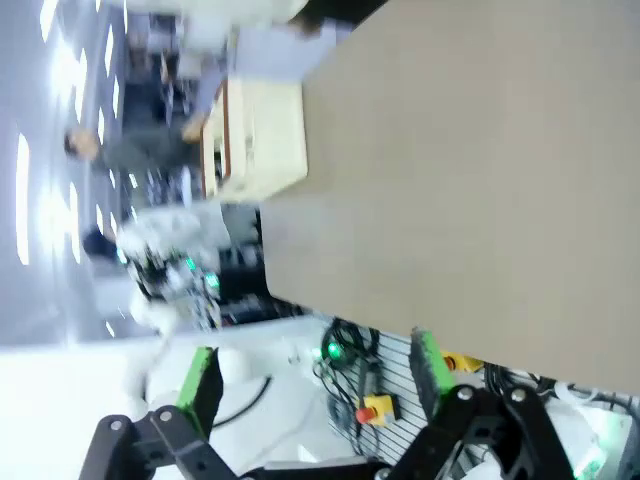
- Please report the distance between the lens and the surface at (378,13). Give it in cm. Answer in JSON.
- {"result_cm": 56.6}
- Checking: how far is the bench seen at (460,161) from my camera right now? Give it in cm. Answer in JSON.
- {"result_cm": 45.5}
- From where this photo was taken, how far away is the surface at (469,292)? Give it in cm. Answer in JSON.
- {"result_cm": 45.9}
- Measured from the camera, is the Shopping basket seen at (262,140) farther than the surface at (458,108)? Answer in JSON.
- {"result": true}
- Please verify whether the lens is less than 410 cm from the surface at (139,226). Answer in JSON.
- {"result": true}
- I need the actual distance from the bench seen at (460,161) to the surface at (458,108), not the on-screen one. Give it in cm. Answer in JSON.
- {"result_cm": 7.5}
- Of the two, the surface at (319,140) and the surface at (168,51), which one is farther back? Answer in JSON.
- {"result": "surface at (168,51)"}
